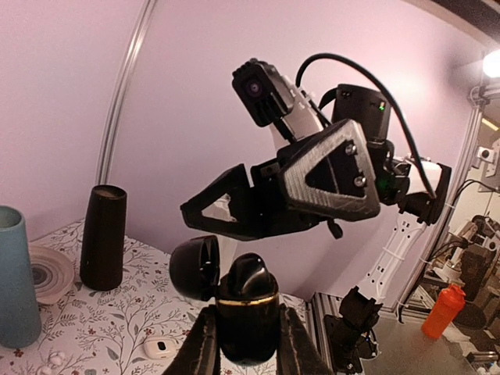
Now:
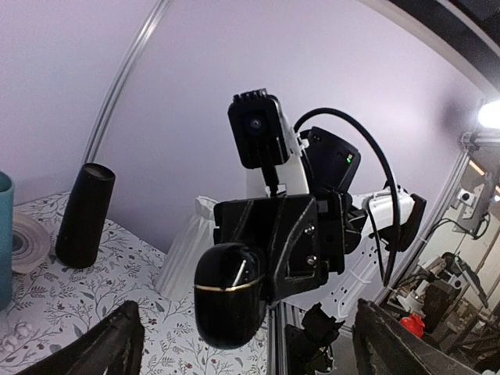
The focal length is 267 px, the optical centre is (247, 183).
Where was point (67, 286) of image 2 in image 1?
[96, 310]
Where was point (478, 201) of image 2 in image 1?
[498, 157]
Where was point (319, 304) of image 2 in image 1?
[356, 288]
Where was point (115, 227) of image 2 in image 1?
[138, 245]
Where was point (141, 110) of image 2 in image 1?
[144, 125]
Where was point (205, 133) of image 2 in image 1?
[211, 136]
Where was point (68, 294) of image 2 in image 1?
[98, 317]
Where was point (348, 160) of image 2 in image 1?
moved
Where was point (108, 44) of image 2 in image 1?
[99, 67]
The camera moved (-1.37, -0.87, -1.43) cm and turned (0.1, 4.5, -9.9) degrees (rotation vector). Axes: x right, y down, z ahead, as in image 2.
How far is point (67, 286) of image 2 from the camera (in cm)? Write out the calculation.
Same point in image 1: (96, 310)
Lens distortion: too large to triangulate
Estimated depth ≈ 40.5 cm
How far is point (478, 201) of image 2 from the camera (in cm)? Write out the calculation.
Same point in image 1: (498, 157)
Lens distortion: too large to triangulate
Estimated depth ≈ 57.0 cm
